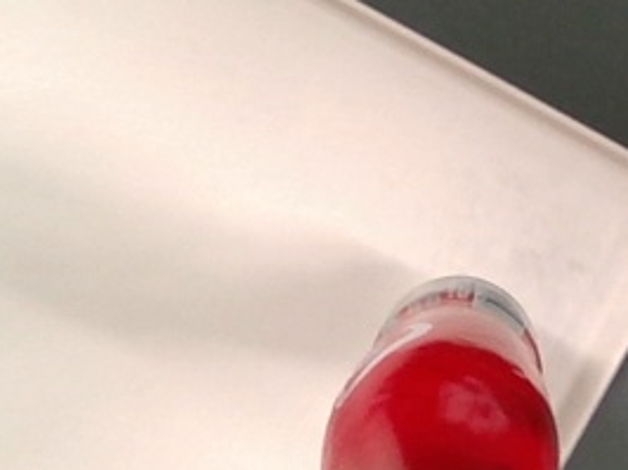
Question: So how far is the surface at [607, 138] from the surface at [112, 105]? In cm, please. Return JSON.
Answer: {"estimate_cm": 20}

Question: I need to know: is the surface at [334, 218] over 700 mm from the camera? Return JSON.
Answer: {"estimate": false}

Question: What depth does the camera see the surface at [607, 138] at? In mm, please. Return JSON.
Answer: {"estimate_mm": 357}

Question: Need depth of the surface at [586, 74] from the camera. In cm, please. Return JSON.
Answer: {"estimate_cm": 36}

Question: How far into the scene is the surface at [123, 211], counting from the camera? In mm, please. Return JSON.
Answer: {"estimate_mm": 389}

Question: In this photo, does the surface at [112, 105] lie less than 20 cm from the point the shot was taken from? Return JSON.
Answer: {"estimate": false}

